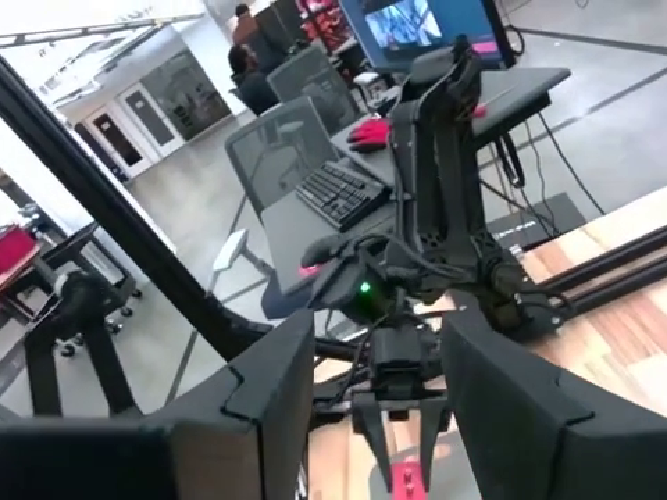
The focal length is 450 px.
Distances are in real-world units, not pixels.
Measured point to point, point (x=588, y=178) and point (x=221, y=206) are 3.28 m apart.
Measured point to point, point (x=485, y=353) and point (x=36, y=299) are 4.40 m apart.
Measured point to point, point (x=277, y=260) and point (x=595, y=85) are 3.13 m apart.
